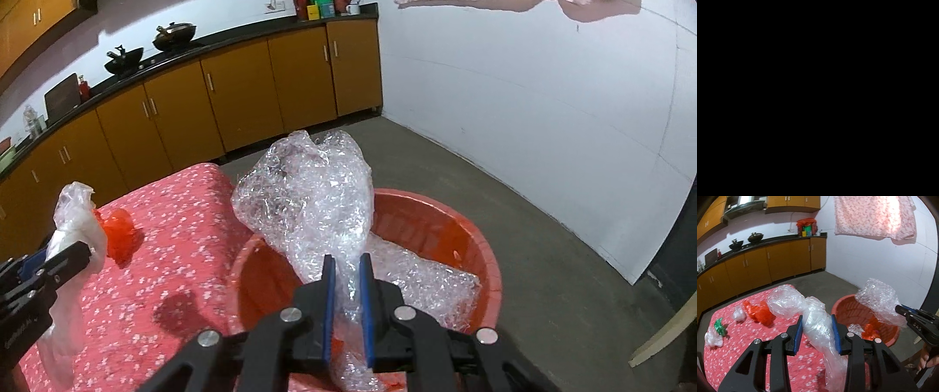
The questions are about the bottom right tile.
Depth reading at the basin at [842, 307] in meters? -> Close to 0.391 meters.
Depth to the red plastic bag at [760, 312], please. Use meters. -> It's roughly 0.239 meters from the lens.
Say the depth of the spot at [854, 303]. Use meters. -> Around 0.415 meters.
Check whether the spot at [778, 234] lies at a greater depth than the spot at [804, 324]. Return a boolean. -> true
